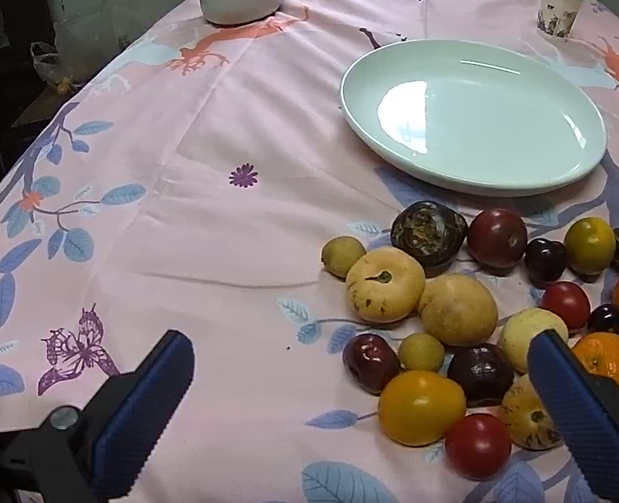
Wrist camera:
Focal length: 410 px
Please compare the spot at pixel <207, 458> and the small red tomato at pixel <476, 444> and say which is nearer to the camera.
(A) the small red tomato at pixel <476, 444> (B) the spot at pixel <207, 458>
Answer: (A)
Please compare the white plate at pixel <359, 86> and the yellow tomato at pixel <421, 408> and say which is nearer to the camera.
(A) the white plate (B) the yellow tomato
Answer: (B)
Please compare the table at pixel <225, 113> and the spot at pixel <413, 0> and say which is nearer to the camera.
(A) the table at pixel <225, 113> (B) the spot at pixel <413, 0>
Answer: (A)
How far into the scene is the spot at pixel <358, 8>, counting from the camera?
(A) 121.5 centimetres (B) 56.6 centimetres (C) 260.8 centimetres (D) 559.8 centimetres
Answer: (B)
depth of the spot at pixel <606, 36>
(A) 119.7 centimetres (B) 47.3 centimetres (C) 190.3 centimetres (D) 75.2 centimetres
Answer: (B)
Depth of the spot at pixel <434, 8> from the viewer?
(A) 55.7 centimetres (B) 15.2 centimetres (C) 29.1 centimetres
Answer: (A)
